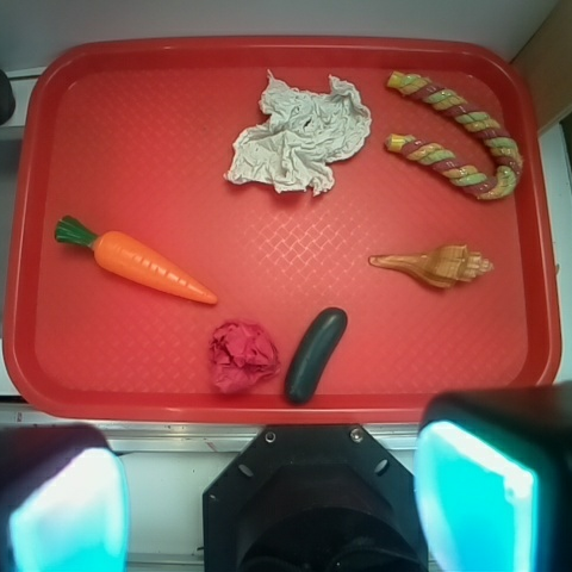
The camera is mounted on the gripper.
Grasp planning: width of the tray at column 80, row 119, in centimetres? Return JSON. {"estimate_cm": 40}
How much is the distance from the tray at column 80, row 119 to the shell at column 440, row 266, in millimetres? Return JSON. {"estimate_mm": 301}
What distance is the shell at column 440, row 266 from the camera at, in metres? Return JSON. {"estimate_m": 0.27}
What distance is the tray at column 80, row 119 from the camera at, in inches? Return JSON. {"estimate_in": 12}
